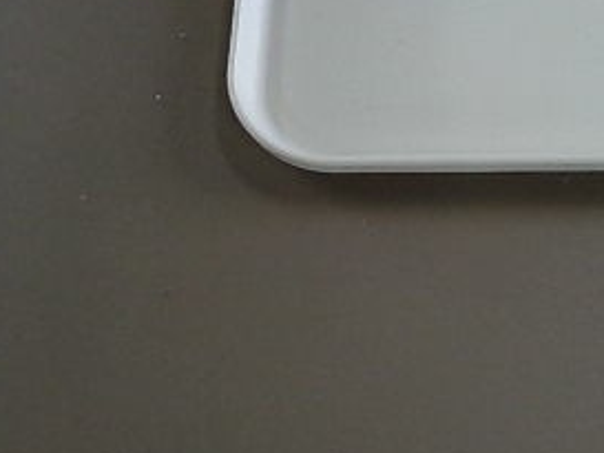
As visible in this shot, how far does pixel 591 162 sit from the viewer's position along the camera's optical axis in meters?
0.30

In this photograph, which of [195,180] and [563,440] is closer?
[563,440]

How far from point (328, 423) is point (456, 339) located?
0.143 feet

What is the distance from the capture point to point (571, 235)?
0.30 metres

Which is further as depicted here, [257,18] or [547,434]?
[257,18]

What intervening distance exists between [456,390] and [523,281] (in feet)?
0.12

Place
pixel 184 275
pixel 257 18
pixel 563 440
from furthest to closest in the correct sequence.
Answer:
1. pixel 257 18
2. pixel 184 275
3. pixel 563 440

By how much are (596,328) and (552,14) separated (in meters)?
0.11

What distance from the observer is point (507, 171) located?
0.31 meters

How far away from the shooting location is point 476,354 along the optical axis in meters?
0.29

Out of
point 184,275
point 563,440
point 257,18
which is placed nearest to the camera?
point 563,440

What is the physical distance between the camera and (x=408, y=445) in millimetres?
284

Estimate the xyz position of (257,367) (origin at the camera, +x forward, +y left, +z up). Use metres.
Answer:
(0.297, 0.013, -0.041)

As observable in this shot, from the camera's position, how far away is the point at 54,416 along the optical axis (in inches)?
11.73

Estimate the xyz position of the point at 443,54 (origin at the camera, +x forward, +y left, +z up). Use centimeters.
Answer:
(33.2, -4.6, 5.7)

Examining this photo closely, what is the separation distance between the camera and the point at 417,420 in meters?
0.29

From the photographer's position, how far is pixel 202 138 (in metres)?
0.33

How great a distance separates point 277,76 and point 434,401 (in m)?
0.12

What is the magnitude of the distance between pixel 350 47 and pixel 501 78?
0.05 metres

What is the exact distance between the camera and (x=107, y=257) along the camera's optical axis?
31.6 cm

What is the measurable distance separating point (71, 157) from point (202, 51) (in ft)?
0.18

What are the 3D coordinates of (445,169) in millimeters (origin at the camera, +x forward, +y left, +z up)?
(309, -44, 18)
